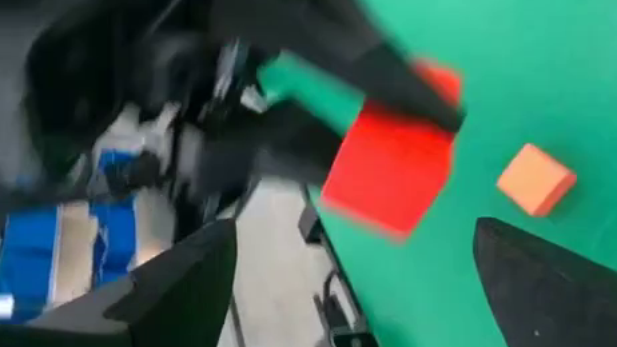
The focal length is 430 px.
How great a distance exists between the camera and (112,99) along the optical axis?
0.486 ft

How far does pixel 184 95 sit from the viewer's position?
0.157 m

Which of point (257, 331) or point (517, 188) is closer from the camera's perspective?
point (517, 188)

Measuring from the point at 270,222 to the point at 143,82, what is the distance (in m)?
1.978

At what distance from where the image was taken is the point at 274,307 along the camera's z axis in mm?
1951

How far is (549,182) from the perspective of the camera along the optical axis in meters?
0.242

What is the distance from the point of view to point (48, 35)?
110mm

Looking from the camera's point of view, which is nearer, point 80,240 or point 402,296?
point 402,296

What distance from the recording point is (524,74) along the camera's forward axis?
283 millimetres

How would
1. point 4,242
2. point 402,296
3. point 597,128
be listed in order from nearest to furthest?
point 597,128, point 402,296, point 4,242

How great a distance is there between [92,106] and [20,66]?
0.034m

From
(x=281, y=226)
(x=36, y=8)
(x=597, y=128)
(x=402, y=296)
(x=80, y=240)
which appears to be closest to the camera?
(x=36, y=8)

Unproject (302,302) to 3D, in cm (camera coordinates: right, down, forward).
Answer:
(-2.5, 52.4, 178.3)

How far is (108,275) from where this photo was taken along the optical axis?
2.925 meters

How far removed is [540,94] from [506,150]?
0.134 ft

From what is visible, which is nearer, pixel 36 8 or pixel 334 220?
pixel 36 8

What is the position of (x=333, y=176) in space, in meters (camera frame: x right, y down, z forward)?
(0.008, 0.001, 0.132)

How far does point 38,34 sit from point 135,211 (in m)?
3.492

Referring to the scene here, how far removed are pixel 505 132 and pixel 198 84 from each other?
0.216 m

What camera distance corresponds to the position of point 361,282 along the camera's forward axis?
0.379 meters

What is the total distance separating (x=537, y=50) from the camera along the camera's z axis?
10.91 inches

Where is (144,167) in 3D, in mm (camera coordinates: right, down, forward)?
(-258, -10, 685)

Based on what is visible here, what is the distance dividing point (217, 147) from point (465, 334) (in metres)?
0.226
